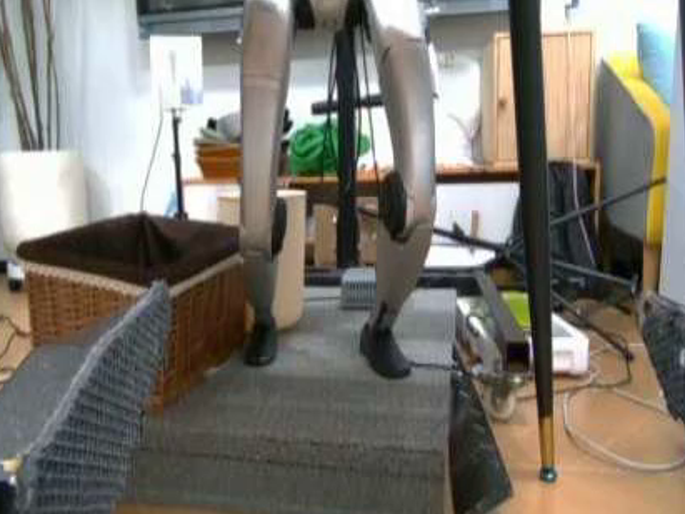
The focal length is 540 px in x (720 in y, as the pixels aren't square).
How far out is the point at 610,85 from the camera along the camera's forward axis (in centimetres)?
216.0

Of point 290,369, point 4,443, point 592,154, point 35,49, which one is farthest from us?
point 35,49

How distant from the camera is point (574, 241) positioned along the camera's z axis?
6.702ft

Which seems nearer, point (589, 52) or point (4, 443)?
point (4, 443)

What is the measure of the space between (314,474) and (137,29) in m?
2.37

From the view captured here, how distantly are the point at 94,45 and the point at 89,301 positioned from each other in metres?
2.14

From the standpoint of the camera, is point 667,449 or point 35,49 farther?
point 35,49

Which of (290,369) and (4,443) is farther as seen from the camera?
(290,369)

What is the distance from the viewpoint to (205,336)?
1.13 meters

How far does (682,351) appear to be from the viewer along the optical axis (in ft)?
0.31

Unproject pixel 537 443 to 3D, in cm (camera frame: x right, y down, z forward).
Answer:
(40.9, 29.2, 110.8)

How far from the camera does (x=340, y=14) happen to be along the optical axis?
108.2 cm

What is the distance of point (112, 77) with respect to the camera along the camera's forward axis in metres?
2.79

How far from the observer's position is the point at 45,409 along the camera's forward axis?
0.07m

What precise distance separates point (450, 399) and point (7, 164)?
2245 mm

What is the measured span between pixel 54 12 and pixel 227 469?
258.6cm

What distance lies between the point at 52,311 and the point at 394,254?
663 mm

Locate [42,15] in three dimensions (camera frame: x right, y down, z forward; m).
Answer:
(-1.539, -0.924, 2.785)

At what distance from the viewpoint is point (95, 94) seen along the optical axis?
281.4 cm

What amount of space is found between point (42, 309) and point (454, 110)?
1908mm

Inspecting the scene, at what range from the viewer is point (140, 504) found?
0.96m

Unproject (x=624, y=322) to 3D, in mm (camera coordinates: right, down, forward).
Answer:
(953, 167, 1795)

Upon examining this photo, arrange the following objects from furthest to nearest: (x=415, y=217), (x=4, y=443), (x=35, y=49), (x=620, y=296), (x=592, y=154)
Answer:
(x=35, y=49), (x=592, y=154), (x=620, y=296), (x=415, y=217), (x=4, y=443)
